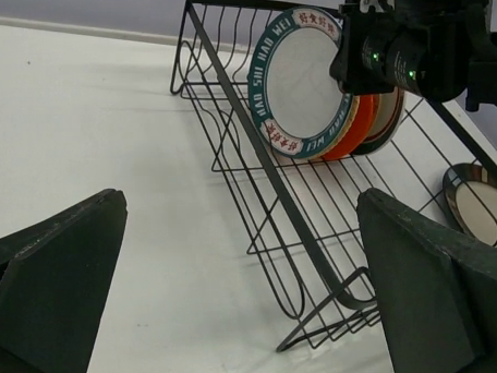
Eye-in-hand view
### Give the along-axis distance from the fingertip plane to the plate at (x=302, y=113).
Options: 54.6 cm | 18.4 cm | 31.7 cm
31.7 cm

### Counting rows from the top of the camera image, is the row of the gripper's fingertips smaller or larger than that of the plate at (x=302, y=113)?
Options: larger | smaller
larger

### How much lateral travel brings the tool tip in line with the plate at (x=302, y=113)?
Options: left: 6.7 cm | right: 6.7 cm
right: 6.7 cm

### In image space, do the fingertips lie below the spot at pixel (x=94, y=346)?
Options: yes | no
no

